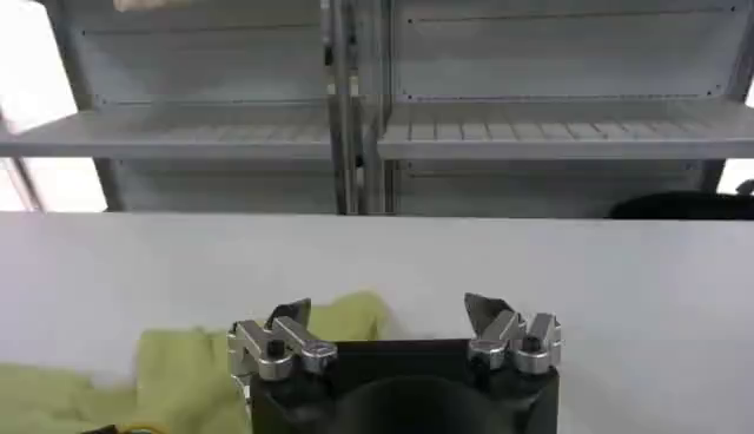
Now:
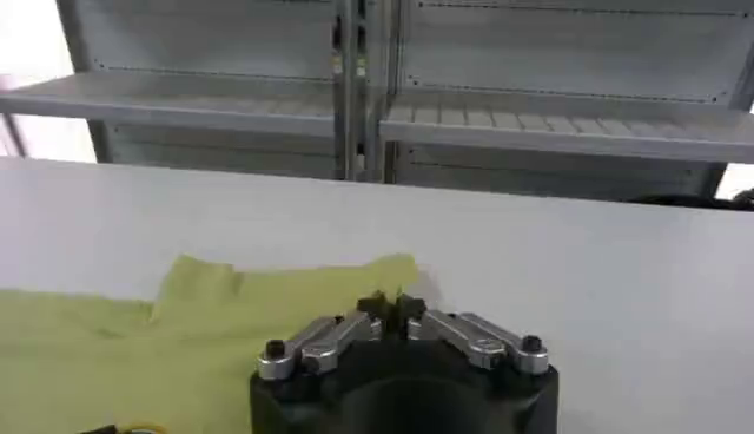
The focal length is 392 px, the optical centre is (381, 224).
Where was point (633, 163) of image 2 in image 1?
[633, 161]
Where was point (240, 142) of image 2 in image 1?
[242, 166]
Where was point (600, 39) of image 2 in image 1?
[590, 42]
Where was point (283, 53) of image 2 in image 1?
[278, 78]
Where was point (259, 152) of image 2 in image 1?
[261, 176]
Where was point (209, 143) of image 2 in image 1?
[211, 170]
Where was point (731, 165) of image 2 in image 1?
[730, 161]
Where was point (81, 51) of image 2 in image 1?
[84, 89]
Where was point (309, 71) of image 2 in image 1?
[305, 93]
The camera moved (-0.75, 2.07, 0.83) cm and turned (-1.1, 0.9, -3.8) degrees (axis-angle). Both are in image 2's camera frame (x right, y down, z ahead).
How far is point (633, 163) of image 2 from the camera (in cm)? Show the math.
Match in image 1: (633, 161)
Lens distortion: small
Corrected for the turn = (633, 161) rotated by (1.1, -0.9, 3.8) degrees = (629, 170)
Shift in y = 170 - 163 = 7 px, too small to triangulate
Depth by eye ≈ 110.4 cm
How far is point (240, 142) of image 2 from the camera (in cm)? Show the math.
Match in image 1: (242, 166)
Lens distortion: small
Corrected for the turn = (242, 166) rotated by (1.1, -0.9, 3.8) degrees = (239, 149)
Shift in y = 149 - 142 = 7 px, too small to triangulate
Depth by eye ≈ 124.2 cm
